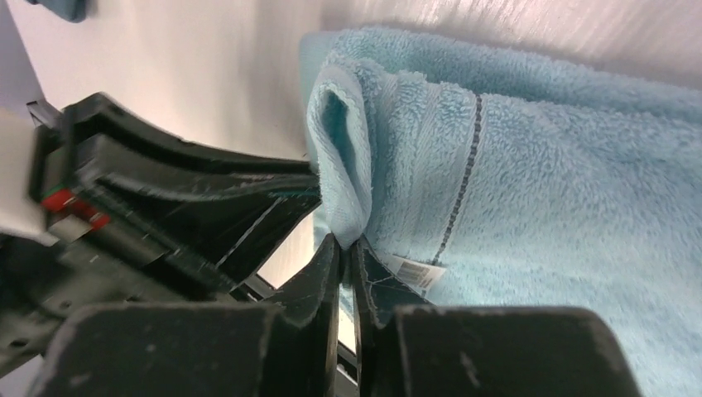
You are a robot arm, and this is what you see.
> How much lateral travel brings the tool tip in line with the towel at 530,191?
Right: 6.7 cm.
